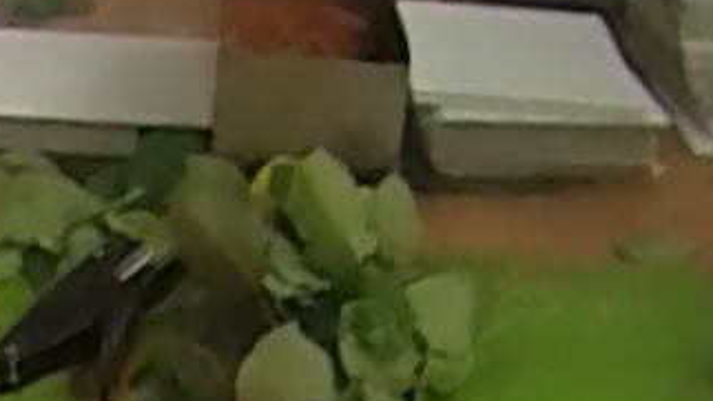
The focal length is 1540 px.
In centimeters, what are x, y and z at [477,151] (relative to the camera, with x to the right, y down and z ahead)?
(8.1, -3.2, 104.4)

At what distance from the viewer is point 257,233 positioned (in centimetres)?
82.1

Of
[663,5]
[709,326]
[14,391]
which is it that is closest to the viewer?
[14,391]

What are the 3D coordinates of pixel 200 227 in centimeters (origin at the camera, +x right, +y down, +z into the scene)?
(-8.3, 1.4, 81.8)

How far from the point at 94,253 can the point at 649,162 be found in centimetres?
40.4

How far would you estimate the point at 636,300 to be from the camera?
967mm

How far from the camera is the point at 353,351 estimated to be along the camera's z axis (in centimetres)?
77.5

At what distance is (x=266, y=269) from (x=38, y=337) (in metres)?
0.129

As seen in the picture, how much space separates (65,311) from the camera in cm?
83.4

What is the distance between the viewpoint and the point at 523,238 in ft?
3.575

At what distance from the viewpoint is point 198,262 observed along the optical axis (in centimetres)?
86.7

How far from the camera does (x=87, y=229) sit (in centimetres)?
91.6

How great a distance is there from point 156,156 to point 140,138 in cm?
2.2

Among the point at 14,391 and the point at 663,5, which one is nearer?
the point at 14,391

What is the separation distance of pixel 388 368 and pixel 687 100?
0.473 meters

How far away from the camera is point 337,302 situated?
80.2cm

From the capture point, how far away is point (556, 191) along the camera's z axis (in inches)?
42.30

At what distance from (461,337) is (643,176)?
0.298 m

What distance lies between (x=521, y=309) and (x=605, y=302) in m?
0.065

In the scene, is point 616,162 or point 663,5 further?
point 663,5

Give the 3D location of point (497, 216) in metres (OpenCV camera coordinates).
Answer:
(0.097, 0.011, 1.076)

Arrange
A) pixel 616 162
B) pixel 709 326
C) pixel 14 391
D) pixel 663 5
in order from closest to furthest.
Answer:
pixel 14 391, pixel 709 326, pixel 616 162, pixel 663 5

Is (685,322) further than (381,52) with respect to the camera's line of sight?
No
